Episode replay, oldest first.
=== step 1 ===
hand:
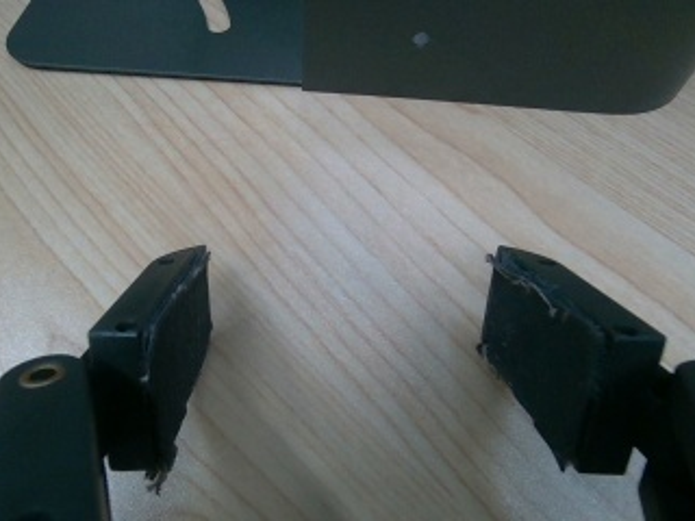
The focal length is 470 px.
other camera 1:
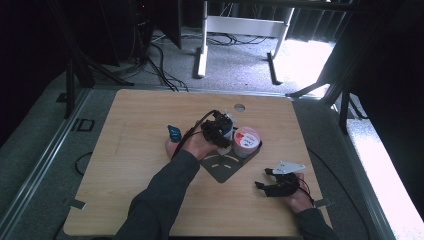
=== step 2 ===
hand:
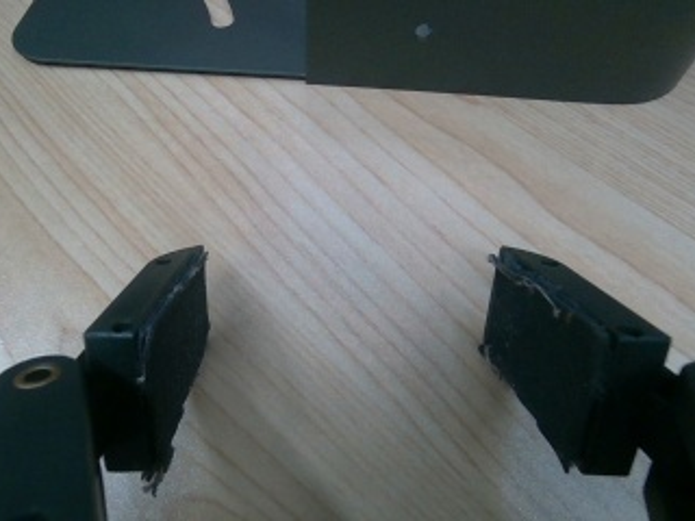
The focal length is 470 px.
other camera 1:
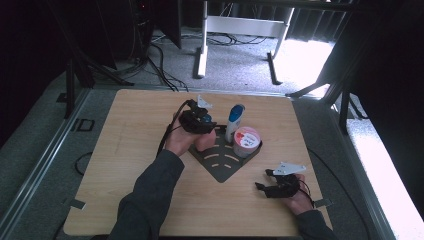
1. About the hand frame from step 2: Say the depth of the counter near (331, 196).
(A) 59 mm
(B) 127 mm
B
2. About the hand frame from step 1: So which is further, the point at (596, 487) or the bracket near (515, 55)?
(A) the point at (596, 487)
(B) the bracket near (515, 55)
B
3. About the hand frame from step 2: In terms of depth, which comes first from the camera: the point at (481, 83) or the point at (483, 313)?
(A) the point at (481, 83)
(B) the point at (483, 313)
B
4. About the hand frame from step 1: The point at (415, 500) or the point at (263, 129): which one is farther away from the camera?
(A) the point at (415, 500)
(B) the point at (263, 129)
B
